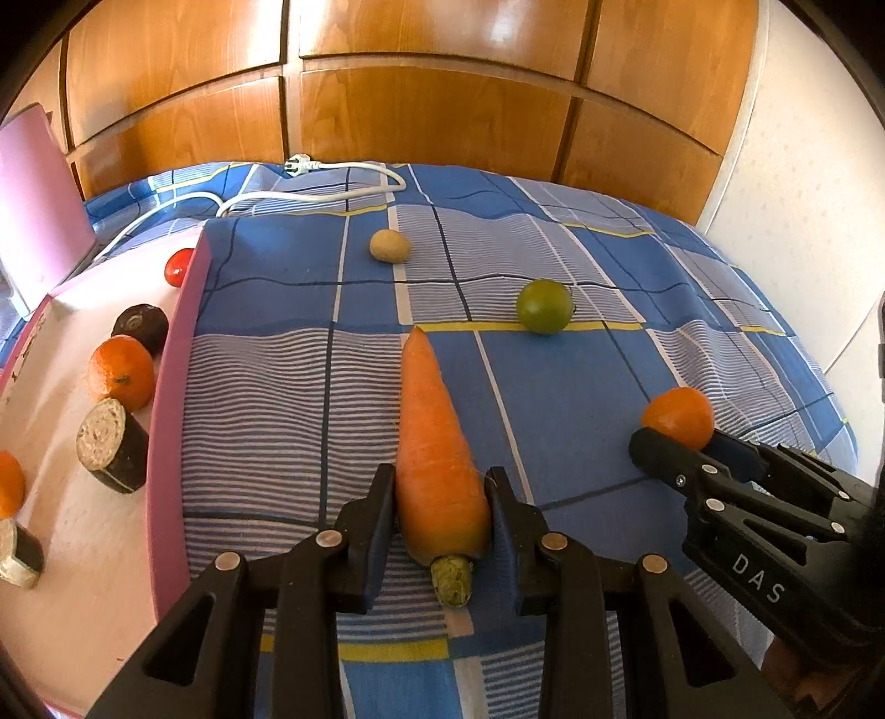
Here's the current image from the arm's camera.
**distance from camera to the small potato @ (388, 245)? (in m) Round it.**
0.21 m

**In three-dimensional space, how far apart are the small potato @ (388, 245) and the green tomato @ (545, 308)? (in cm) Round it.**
11 cm

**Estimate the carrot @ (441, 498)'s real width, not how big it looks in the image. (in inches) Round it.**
1 in

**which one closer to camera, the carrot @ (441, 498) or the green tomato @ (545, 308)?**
the carrot

